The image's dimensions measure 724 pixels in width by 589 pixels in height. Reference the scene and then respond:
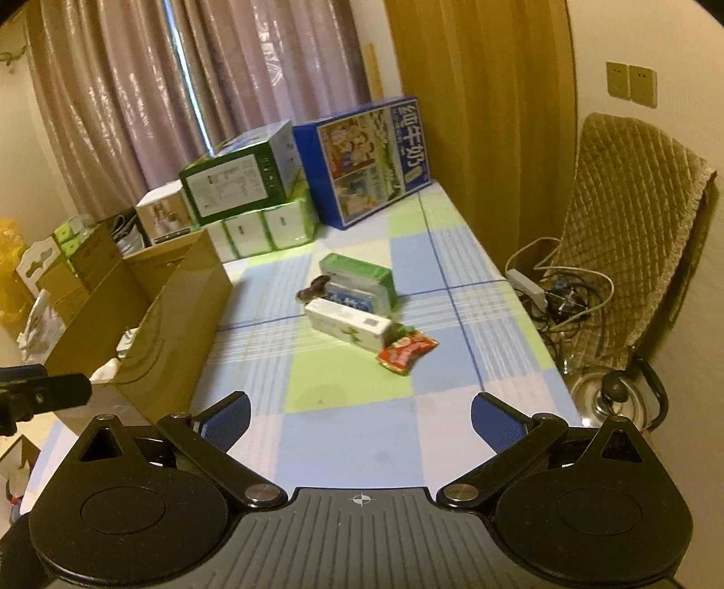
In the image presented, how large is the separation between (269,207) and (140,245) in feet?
4.498

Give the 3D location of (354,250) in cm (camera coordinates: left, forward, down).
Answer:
(1.3, 61.6, -11.5)

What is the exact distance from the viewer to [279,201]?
0.620m

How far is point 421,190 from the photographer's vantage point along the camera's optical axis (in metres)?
0.769

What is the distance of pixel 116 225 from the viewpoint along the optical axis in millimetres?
1381

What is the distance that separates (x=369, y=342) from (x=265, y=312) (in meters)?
0.206

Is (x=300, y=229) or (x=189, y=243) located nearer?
(x=189, y=243)

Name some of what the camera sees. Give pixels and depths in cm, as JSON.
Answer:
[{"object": "quilted chair", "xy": [634, 236], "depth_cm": 55.6}, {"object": "white carton", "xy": [345, 326], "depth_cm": 42.5}]

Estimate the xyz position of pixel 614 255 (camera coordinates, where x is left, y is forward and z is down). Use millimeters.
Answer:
(-608, 638, -139)

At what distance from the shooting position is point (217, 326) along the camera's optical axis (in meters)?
0.527

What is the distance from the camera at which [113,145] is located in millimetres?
1284

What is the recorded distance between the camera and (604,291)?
69.9 cm

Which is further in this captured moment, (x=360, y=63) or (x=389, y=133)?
(x=360, y=63)

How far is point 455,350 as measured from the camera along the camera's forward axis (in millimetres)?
396

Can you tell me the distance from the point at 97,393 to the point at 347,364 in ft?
1.006

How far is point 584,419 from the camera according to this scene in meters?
0.418

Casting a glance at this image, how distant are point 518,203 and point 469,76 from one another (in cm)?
39.9

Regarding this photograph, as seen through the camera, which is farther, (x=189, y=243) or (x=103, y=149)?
(x=103, y=149)
